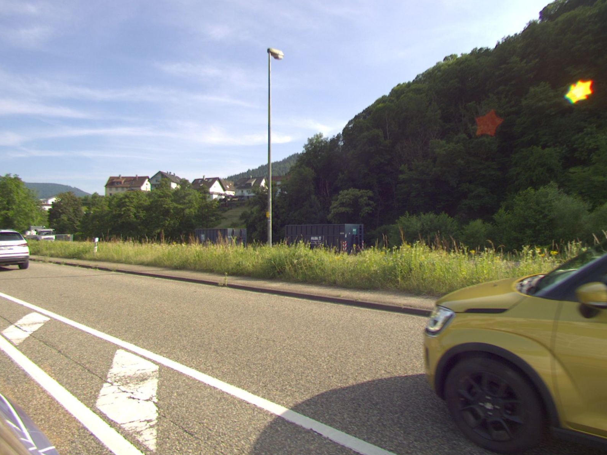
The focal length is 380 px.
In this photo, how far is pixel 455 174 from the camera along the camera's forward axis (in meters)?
75.9

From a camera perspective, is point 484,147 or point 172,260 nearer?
point 172,260

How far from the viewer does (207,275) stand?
12040mm

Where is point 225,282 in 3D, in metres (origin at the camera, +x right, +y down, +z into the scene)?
(-2.04, 1.39, 10.19)

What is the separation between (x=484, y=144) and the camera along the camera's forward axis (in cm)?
7334

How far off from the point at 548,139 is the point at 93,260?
79.8 meters

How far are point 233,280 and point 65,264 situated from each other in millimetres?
12120

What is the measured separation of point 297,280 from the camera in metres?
9.95

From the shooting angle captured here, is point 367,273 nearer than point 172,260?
Yes

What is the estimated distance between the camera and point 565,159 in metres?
74.5

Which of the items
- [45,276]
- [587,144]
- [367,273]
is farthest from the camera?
[587,144]

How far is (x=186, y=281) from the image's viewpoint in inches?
435

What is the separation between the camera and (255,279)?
10706mm

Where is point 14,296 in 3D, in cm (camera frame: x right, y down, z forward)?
(-701, 163, 962)

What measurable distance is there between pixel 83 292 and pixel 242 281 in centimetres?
389

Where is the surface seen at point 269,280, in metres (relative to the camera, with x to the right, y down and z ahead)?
(-0.92, 1.40, 10.48)

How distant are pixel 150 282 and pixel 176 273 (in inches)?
48.3

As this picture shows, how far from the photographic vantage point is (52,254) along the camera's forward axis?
24.0 meters

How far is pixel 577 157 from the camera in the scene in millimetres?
65969

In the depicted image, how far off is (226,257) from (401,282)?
669 cm

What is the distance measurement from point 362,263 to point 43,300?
24.2 ft

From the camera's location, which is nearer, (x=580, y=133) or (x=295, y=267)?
(x=295, y=267)

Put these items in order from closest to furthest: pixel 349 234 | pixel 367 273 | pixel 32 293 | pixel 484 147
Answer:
1. pixel 367 273
2. pixel 32 293
3. pixel 349 234
4. pixel 484 147
